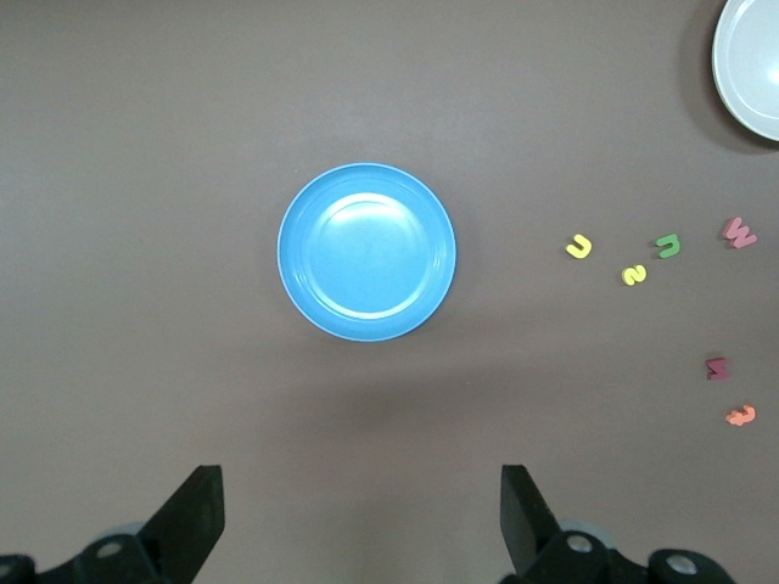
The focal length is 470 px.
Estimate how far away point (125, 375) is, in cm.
57.0
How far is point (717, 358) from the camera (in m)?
0.555
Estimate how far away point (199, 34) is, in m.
0.509
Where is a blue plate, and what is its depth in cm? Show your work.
Pixel: (366, 236)
Edge pixels: (366, 163), (366, 341)
Size in the image = 341 - 163 = 178 px
Physical size ~ 19.6 cm
Distance from the camera = focal length * physical size / size in the image = 470 * 19.6 / 178 = 51.8 cm
